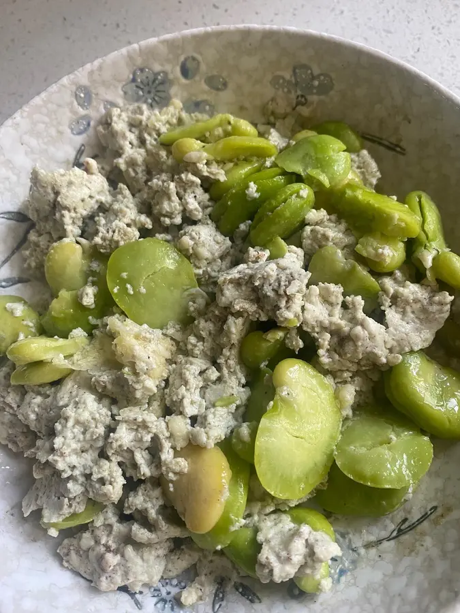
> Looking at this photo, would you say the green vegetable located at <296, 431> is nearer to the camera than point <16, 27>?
Yes.
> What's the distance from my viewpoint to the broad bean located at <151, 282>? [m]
0.154
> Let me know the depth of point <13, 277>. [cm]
16.9
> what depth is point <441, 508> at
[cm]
14.8
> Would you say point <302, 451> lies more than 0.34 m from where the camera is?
No.
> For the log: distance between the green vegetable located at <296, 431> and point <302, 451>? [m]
0.004
